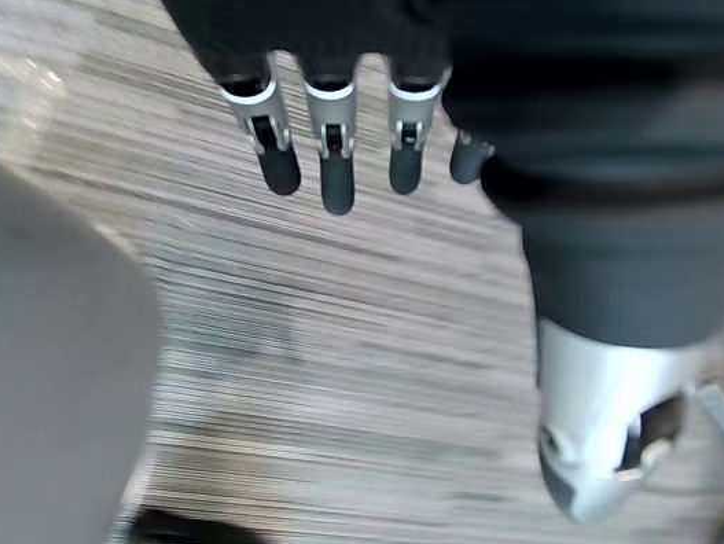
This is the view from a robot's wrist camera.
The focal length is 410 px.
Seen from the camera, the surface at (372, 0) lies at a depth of 2.6in.
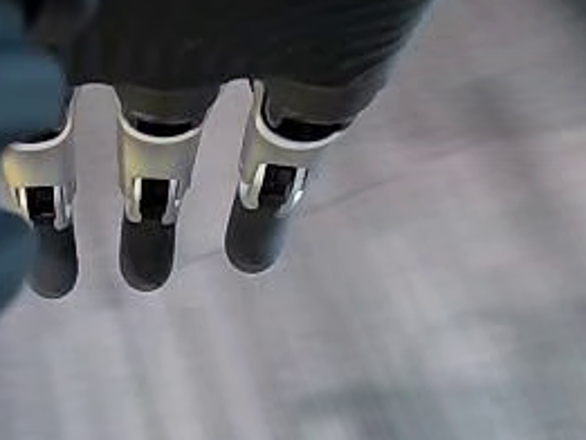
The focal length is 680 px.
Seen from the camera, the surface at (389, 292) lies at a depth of 24.0in.
